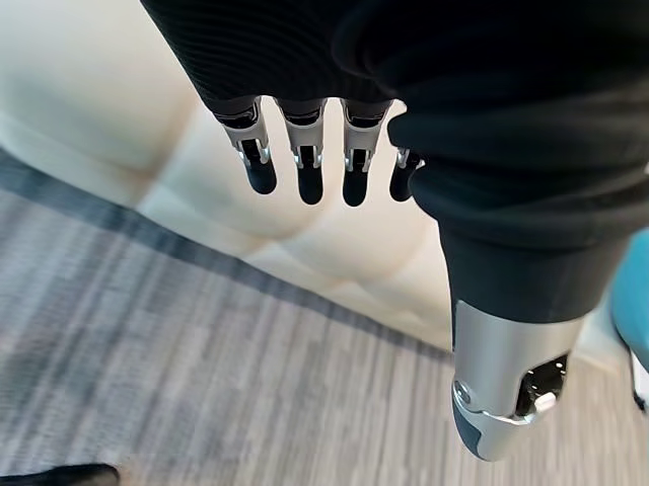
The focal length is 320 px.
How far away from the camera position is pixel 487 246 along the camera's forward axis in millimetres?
54

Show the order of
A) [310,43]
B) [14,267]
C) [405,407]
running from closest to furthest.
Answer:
[310,43], [14,267], [405,407]

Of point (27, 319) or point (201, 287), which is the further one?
point (201, 287)

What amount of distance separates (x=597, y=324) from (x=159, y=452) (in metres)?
1.009

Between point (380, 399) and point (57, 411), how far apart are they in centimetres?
72.8

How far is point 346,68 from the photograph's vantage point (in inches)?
2.40

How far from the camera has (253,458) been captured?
0.653m

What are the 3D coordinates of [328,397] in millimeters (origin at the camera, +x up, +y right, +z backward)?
(-349, -7, -795)

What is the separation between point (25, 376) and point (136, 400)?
160 millimetres

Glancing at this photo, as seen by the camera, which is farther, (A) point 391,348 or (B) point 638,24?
(A) point 391,348

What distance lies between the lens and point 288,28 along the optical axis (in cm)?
6.0

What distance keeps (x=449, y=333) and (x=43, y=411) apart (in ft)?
2.680

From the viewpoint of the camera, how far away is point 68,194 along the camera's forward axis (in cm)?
52.6

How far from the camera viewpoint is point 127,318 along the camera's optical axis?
55.4cm

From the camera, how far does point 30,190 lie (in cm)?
49.7

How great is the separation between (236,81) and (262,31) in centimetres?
2.1

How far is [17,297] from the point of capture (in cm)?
46.6

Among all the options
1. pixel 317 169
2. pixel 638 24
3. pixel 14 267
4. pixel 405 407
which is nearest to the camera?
pixel 638 24

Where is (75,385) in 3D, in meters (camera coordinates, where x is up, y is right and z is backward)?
(-0.200, -0.405, -0.497)

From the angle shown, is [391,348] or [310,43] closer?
[310,43]

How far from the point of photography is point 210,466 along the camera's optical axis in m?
0.601

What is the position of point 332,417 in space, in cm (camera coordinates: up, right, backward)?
(-39.9, 0.3, -79.2)

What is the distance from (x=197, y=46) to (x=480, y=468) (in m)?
1.465
